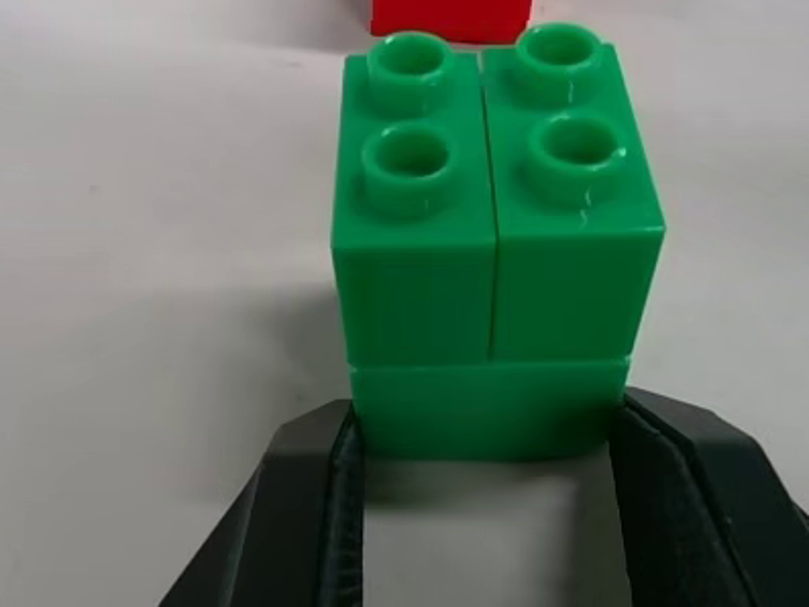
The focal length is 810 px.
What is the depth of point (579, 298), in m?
0.085
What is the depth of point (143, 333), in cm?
11.5
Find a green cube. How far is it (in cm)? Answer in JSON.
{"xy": [410, 210], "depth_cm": 8.1}
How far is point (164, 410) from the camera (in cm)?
10.6
